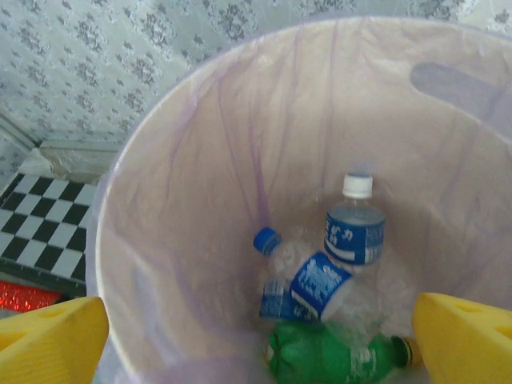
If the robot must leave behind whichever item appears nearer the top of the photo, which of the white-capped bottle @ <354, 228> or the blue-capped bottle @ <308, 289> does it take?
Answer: The blue-capped bottle
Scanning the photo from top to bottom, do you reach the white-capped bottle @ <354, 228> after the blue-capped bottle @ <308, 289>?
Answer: No
